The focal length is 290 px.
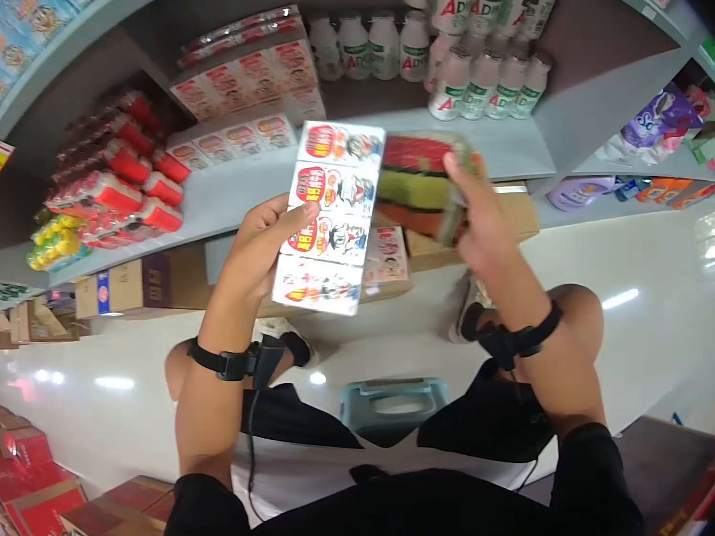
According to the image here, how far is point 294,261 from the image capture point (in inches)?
11.61

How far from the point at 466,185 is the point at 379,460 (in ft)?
1.34

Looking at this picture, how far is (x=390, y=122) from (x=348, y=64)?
0.14 metres

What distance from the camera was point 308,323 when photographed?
90.5 centimetres

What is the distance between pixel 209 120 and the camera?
1.210ft

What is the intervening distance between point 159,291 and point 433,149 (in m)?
0.67

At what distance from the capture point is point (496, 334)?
1.090 ft

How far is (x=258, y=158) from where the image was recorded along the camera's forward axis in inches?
17.80

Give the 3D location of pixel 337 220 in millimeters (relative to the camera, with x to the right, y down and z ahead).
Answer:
(-20, -48, 294)

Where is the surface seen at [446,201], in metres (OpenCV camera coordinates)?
(0.102, -0.076, 0.322)

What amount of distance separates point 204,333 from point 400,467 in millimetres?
333

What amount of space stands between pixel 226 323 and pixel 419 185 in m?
0.26

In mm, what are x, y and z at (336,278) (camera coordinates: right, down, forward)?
(-21, 11, 295)

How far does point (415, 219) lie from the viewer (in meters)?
0.35

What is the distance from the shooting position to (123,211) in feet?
1.09

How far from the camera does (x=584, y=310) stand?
12.49 inches

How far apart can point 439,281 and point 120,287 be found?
891mm

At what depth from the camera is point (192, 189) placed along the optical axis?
1.476 ft
